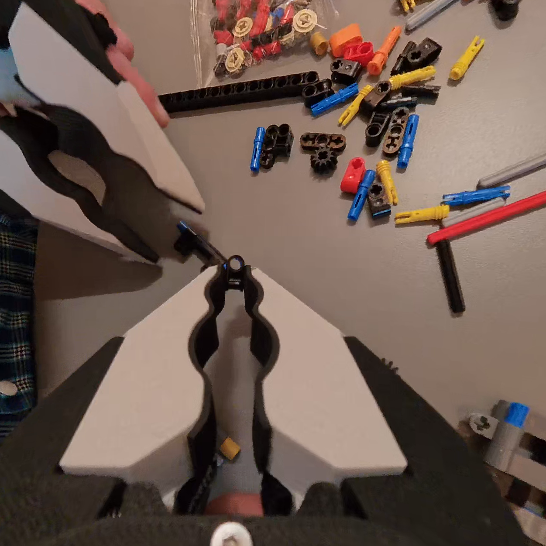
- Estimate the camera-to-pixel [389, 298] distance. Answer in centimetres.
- 16.3cm
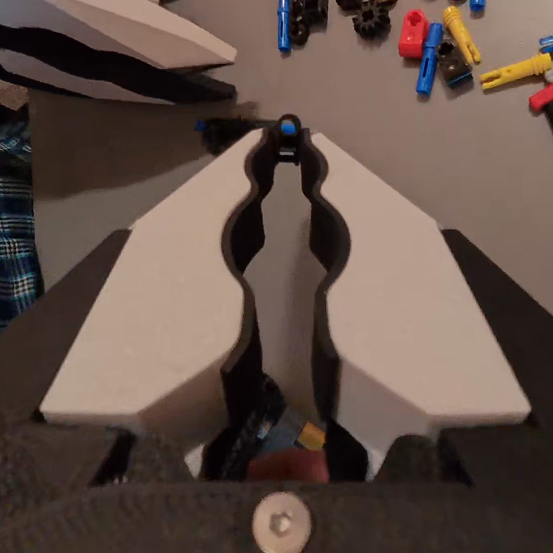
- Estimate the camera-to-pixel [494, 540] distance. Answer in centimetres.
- 5.4cm
